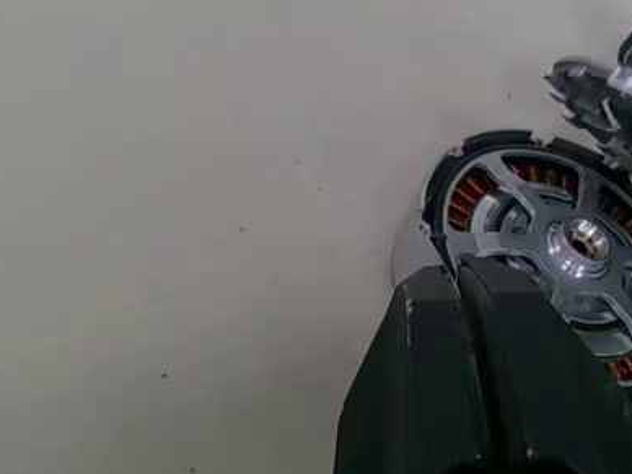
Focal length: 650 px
The Euclidean distance from the surface at (297, 256) to the shiny silver spoked rotor located at (574, 245) measures 69 mm.
In this image, the depth of the surface at (590, 69) is roughly 135 mm.
From the viewpoint of this photo, the surface at (267, 118) is 186 mm away.
